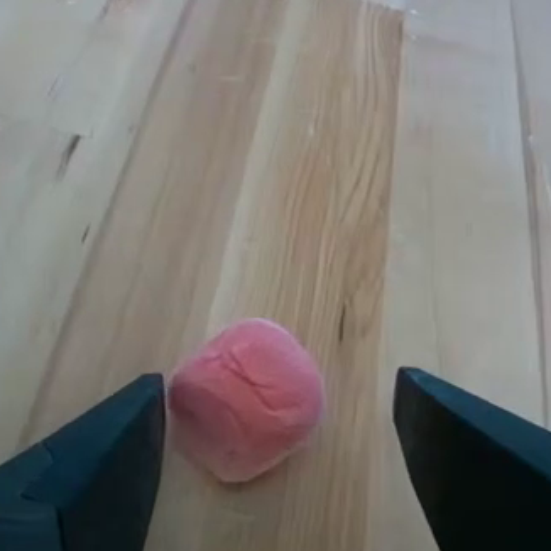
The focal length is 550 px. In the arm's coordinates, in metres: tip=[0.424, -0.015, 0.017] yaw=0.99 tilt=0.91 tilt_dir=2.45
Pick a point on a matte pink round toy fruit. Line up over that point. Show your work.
Matte pink round toy fruit: pixel (247, 396)
Where the gripper would land: (276, 396)
Offset right in the image ~ -0.006 m
Offset up in the image ~ 0.000 m
Image right, in the arm's axes = (cos(yaw), sin(yaw)) = (cos(0.99), sin(0.99)) = (0.549, 0.836)
Image up, in the arm's axes = (-sin(yaw), cos(yaw)) = (-0.836, 0.549)
Move = offset right * image right + offset up * image up = -0.006 * (0.549, 0.836) + 0.000 * (-0.836, 0.549) = (-0.003, -0.005) m
Goal = tip + move = (0.424, -0.015) + (-0.003, -0.005) = (0.421, -0.020) m
Length of the move = sqrt((-0.003)**2 + (-0.005)**2) = 0.006 m
Lined up before moving (within 0.02 m)? 0.006 < 0.02, so yes
